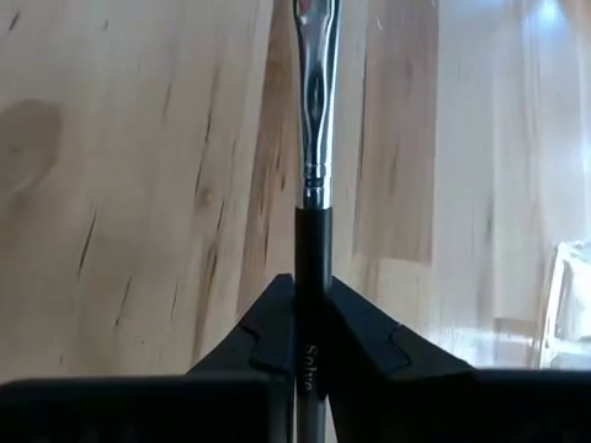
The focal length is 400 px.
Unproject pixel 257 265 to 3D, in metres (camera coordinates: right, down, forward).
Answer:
(-0.012, 0.014, 0.129)

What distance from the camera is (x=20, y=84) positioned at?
0.099 meters

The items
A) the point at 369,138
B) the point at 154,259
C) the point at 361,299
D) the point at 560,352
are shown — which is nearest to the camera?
the point at 361,299

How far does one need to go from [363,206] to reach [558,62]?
0.193 metres

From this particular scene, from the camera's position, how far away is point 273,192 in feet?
0.445

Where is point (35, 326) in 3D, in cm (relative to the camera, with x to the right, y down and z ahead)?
(-6.4, 2.6, 9.4)

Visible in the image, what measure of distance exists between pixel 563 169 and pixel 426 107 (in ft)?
0.386

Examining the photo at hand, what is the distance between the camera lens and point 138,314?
108mm

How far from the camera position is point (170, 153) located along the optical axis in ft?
0.388

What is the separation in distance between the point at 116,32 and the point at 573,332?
262 millimetres

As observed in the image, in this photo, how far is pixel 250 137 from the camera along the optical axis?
0.438ft

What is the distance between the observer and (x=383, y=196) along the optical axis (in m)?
0.163

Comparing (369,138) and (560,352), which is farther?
(560,352)

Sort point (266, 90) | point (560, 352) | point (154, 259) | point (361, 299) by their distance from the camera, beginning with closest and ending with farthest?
point (361, 299)
point (154, 259)
point (266, 90)
point (560, 352)

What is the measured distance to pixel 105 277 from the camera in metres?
0.104

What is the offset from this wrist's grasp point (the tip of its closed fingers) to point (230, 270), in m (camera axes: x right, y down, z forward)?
(-0.024, -0.003, 0.015)

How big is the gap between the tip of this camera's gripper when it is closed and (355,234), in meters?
0.049

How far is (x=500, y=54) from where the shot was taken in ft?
0.729

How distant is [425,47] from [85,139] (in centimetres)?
15.5

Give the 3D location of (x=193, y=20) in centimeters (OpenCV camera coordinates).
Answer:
(-3.3, -6.5, 12.7)

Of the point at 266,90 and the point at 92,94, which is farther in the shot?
the point at 266,90

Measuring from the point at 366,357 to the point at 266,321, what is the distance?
0.065 feet

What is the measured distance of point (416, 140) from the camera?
17.8 centimetres

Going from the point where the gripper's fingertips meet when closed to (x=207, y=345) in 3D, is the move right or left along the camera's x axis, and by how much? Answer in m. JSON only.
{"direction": "left", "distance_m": 0.030}

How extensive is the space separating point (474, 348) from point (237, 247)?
0.123 meters

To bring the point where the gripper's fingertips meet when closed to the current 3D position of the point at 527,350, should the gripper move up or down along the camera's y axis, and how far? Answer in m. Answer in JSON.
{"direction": "down", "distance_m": 0.045}

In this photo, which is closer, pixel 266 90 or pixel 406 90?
pixel 266 90
